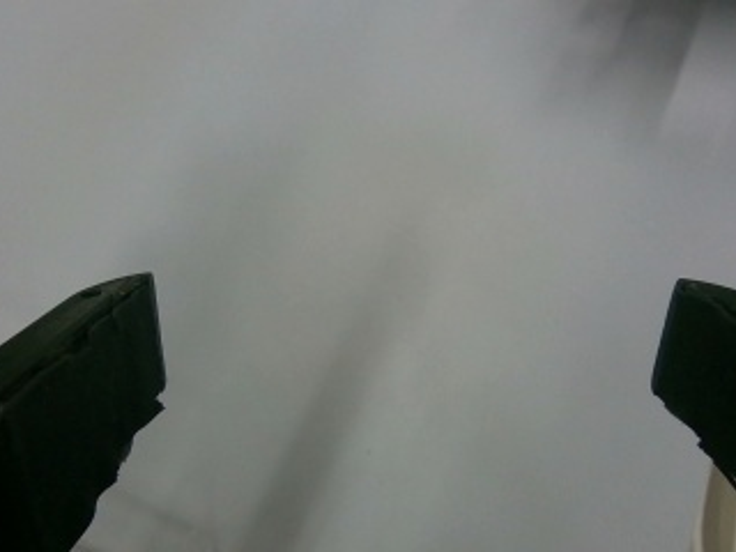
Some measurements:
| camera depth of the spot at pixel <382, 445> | 22.5 centimeters |
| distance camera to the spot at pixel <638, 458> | 23.3 centimeters |
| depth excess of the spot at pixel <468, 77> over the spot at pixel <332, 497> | 6.7 centimeters |
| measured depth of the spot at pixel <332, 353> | 23.4 centimeters |
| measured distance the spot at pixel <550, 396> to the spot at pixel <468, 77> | 17.9 centimeters |
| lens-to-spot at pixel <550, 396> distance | 23.8 centimeters |
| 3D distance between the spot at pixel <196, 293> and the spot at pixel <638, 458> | 22.1 centimeters |
